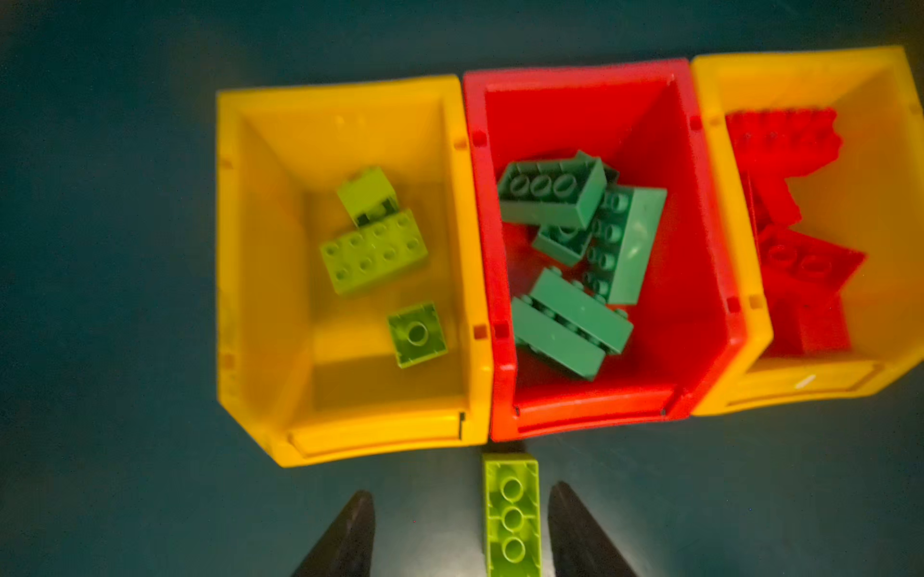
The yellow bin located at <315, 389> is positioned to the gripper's left.
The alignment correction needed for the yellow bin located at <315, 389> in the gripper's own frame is 0.094 m to the left and 0.059 m down.
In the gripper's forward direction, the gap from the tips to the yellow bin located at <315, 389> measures 0.104 m.
